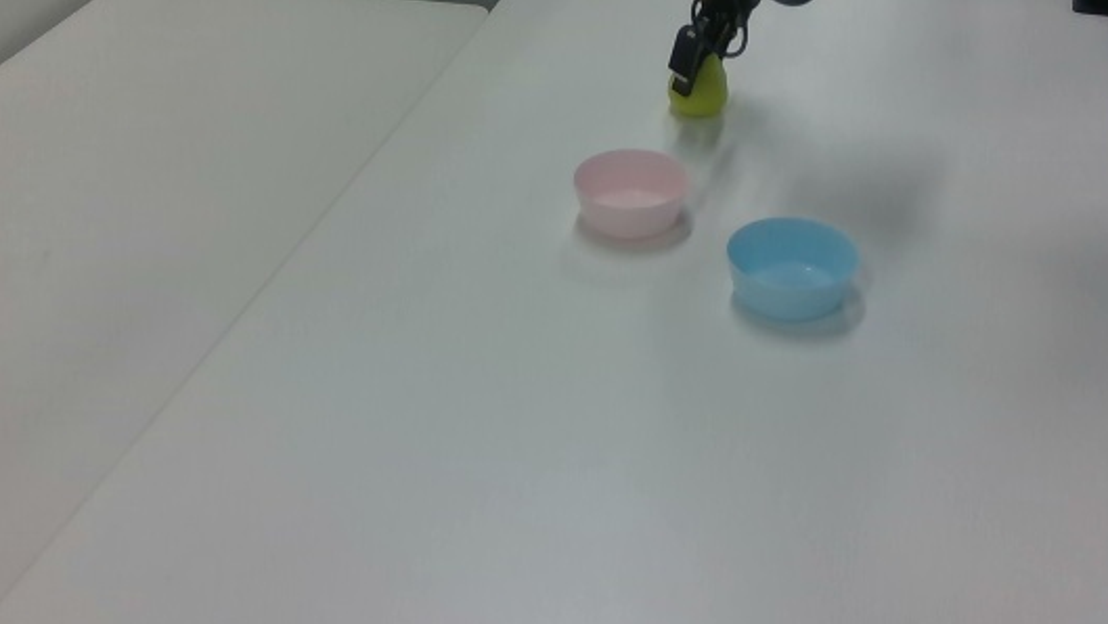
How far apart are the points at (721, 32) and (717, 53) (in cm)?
9.5
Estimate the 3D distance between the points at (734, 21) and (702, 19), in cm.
5.8
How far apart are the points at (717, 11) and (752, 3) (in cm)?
3.8
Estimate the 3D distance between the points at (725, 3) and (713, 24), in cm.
3.0
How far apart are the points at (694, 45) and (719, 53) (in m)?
0.129
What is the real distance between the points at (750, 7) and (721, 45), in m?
0.118
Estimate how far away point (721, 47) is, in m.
1.473
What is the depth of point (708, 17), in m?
1.368
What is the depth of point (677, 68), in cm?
140.2
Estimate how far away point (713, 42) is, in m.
1.395
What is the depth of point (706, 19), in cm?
137.4
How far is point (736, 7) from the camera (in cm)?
134.9
